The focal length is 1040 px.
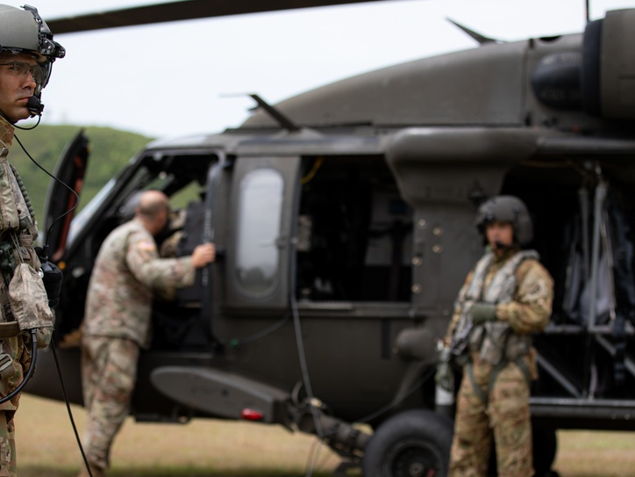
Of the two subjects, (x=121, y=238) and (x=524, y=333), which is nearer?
(x=524, y=333)

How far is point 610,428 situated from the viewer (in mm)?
6526

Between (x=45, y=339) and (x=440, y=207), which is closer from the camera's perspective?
(x=45, y=339)

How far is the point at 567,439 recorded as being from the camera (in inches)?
418

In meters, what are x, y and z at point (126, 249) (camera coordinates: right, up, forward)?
(-1.32, -0.07, 7.15)

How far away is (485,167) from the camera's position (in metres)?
6.79

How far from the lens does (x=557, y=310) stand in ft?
25.4

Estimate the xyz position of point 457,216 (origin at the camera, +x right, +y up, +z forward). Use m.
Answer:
(0.92, 0.14, 6.89)

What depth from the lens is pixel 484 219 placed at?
6.30 metres

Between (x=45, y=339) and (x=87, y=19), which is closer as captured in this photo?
(x=45, y=339)

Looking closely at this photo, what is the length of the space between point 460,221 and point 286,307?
1.30 meters

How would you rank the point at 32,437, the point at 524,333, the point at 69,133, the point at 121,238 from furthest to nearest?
the point at 69,133, the point at 32,437, the point at 121,238, the point at 524,333

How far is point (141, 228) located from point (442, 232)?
209 cm

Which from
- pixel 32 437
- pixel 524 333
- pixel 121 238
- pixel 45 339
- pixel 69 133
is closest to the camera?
pixel 45 339

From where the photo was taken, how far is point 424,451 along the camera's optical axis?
264 inches

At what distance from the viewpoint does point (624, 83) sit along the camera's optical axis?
21.2ft

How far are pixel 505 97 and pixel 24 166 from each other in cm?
1779

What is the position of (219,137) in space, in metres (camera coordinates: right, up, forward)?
(-0.72, 0.74, 7.62)

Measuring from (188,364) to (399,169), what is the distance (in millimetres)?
2026

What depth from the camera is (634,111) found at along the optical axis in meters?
6.49

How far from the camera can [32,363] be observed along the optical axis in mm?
3199

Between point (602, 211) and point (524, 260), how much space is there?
3.13ft

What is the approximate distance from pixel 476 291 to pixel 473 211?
73 centimetres
